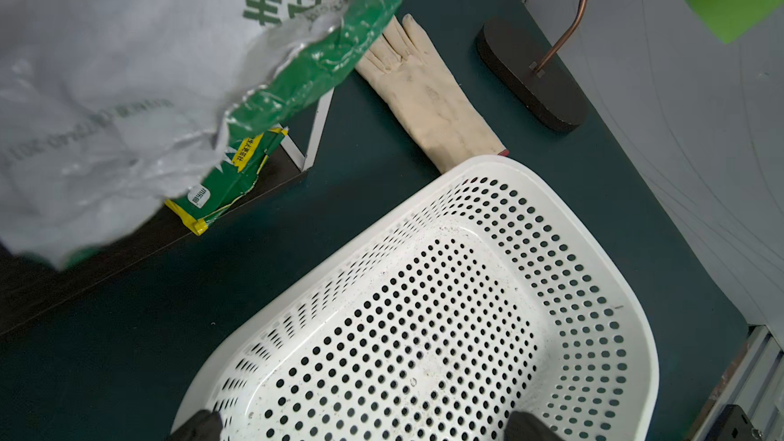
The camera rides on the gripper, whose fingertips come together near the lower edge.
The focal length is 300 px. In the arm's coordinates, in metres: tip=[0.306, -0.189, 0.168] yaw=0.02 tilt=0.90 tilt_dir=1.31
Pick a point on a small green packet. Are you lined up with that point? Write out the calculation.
Small green packet: at (227, 186)
Spot straight below the gripper: (298, 407)
Offset right in the picture ≈ -0.070 m
Offset up in the picture ≈ 0.143 m
Picture right, in the arm's axes = (cos(yaw), sin(yaw)) = (cos(0.02), sin(0.02)) = (1.000, 0.020)
Picture up, in the arm's axes = (-sin(yaw), cos(yaw)) = (-0.020, 1.000)
Move = offset right * picture right + offset up * picture up = -0.070 * (1.000, 0.020) + 0.143 * (-0.020, 1.000) = (-0.073, 0.142) m
New position = tip + move = (0.306, -0.189) + (-0.073, 0.142) = (0.233, -0.047) m
Distance to move = sqrt((-0.073)^2 + 0.142^2) = 0.160 m
Lined up (within 0.02 m)? 0.160 >= 0.02, so no
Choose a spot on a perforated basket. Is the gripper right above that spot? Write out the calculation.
Perforated basket: at (613, 324)
Spot straight below the gripper: (298, 407)
Offset right in the picture ≈ 0.274 m
Offset up in the picture ≈ 0.063 m
Picture right, in the arm's axes = (cos(yaw), sin(yaw)) = (cos(0.02), sin(0.02)) = (1.000, 0.020)
Picture up, in the arm's axes = (-sin(yaw), cos(yaw)) = (-0.020, 1.000)
Move = offset right * picture right + offset up * picture up = 0.274 * (1.000, 0.020) + 0.063 * (-0.020, 1.000) = (0.273, 0.068) m
New position = tip + move = (0.306, -0.189) + (0.273, 0.068) = (0.579, -0.121) m
Distance to move = sqrt(0.273^2 + 0.068^2) = 0.281 m
Lined up (within 0.02 m)? 0.281 >= 0.02, so no
